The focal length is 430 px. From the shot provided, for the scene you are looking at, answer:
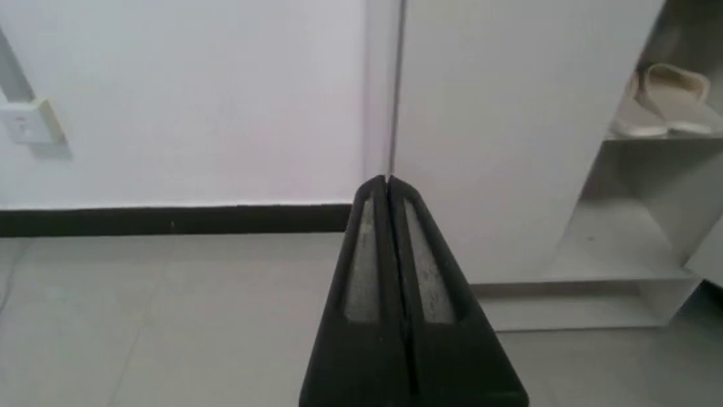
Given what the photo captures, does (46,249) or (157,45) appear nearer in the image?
(157,45)

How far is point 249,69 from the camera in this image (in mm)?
666

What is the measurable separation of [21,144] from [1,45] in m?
0.17

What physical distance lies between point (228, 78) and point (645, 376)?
814mm

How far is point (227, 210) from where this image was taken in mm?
810

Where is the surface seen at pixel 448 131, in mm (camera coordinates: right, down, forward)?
(92, -77, 457)

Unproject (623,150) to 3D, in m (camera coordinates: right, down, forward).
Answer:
(0.478, -0.096, 0.788)

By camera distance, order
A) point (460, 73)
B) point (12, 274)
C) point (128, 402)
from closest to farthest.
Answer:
point (460, 73), point (128, 402), point (12, 274)

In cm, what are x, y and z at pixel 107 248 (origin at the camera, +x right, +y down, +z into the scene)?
(-49.1, 8.6, 80.8)

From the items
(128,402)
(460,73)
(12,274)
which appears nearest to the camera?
(460,73)

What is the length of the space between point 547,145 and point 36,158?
81.3cm

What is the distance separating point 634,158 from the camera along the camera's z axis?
0.77m

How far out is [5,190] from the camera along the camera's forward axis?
76.0 cm

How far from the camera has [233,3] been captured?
0.61 m

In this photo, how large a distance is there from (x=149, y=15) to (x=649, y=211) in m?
0.85

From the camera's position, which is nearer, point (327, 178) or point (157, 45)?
point (157, 45)

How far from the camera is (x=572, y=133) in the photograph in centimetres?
47.5

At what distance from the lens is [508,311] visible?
0.73m

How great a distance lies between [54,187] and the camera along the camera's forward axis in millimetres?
763

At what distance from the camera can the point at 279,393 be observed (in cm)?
62.6

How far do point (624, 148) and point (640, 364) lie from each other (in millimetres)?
373

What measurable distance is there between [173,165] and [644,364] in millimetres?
864

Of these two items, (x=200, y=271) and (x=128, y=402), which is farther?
(x=200, y=271)
